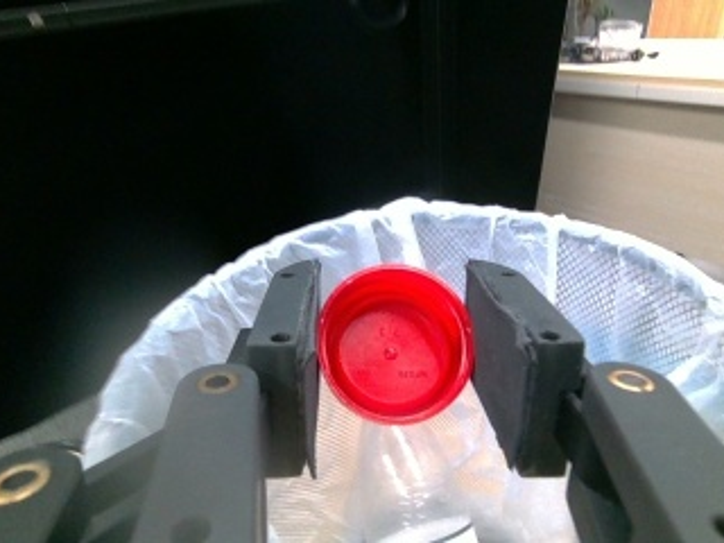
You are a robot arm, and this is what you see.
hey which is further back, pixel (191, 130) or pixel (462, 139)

Pixel (462, 139)

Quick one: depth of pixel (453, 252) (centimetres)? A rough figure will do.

29 centimetres

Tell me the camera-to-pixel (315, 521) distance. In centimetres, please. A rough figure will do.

35 centimetres

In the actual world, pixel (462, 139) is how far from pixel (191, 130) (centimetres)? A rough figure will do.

80 centimetres

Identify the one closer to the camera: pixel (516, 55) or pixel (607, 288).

Pixel (607, 288)

